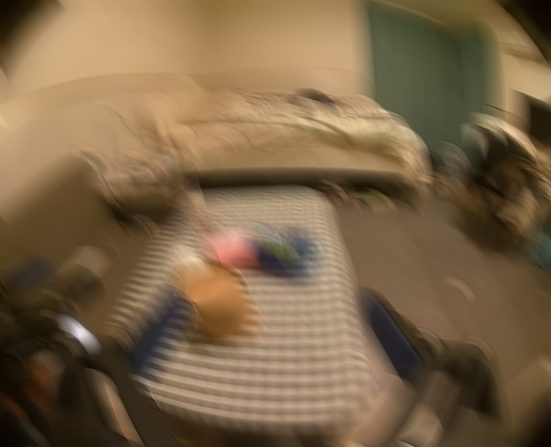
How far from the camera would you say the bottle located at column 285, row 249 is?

roughly 34.5 cm

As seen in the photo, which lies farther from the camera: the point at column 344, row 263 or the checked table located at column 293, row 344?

the point at column 344, row 263

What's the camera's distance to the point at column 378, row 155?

roughly 134.2 cm

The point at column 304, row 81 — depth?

roughly 227.4 cm

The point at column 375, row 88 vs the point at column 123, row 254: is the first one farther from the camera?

yes

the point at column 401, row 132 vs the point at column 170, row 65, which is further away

the point at column 170, row 65

